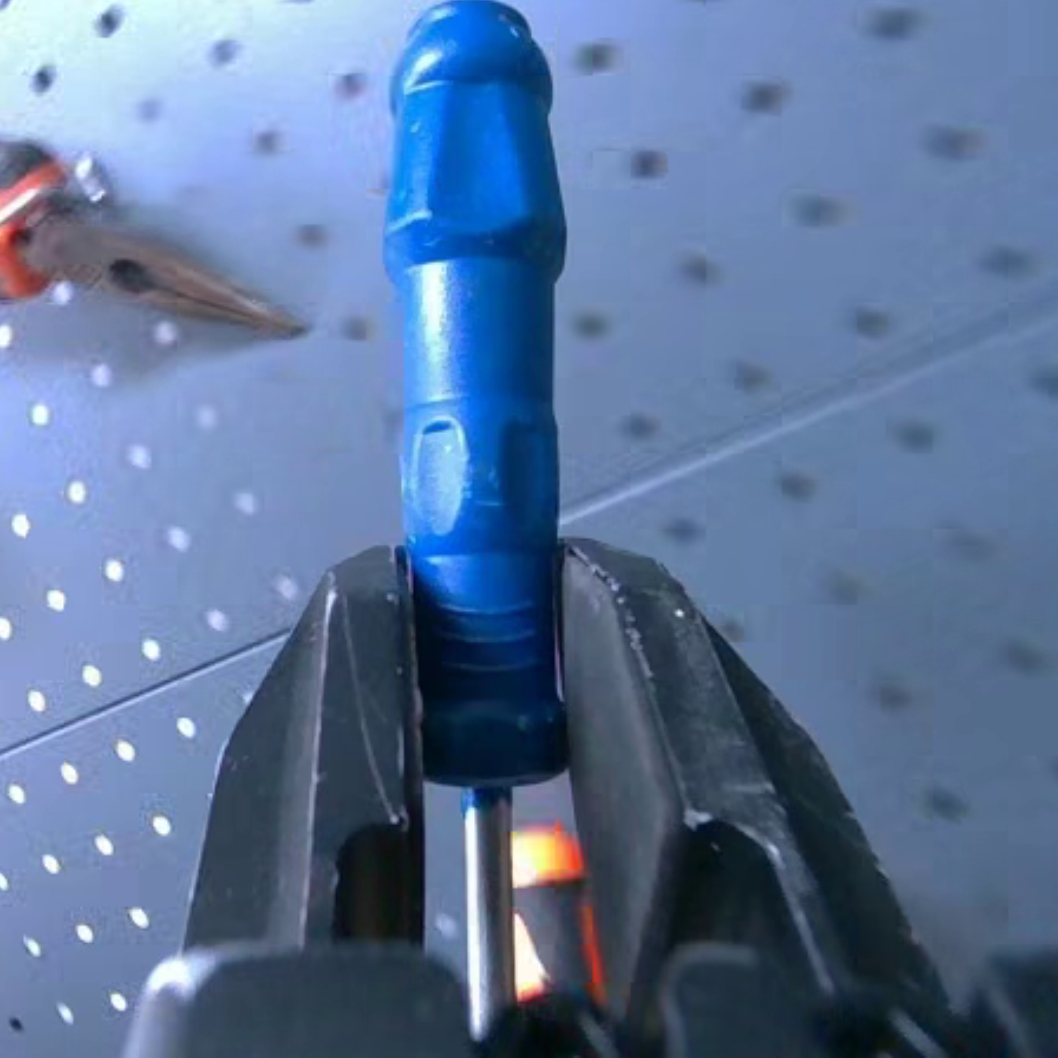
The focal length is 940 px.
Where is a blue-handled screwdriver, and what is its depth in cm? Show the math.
Location: (473, 327)
Endpoints: (406, 516), (557, 515)
Size in pixels = √((557 − 406)² + (516 − 515)²) = 151 px
True size ≈ 1.6 cm
Depth = focal length × true size / size in pixels = 940 × 1.6 / 151 = 10.0 cm
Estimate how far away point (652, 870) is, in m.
0.066
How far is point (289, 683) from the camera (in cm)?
7.8
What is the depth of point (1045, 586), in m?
0.173
